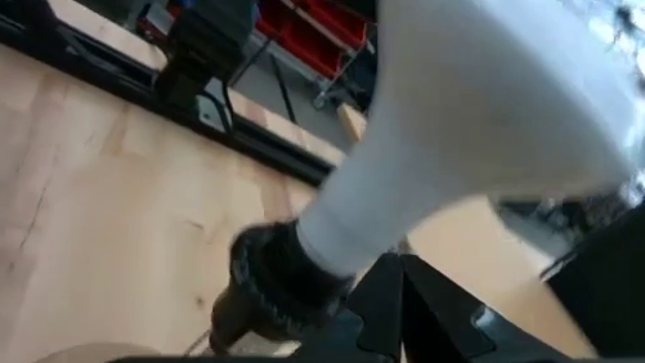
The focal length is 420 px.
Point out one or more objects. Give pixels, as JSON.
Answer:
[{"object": "black socket", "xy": [269, 281]}]

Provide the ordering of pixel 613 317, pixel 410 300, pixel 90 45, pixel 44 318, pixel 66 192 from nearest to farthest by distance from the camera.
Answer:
pixel 410 300
pixel 44 318
pixel 66 192
pixel 90 45
pixel 613 317

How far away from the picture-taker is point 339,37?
319.3cm

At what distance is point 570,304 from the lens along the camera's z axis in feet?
3.70

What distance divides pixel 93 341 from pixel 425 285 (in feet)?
0.96

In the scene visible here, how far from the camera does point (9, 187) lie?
0.34 metres

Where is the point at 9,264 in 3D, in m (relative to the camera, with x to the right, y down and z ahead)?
(-0.213, 0.057, 0.300)

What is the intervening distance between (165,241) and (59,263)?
0.305ft

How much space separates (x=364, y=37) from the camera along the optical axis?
3282mm

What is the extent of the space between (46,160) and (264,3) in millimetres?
2785

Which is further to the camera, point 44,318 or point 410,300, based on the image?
point 44,318

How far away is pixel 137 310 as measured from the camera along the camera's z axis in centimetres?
33.3

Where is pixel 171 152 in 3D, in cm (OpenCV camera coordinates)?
(-17.5, -3.3, 50.4)

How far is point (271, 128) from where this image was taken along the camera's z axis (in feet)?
2.35

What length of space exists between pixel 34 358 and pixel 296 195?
15.48 inches

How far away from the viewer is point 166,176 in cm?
46.7

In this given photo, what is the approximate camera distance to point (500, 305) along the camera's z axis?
83.8cm

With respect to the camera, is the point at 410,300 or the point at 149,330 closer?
the point at 410,300
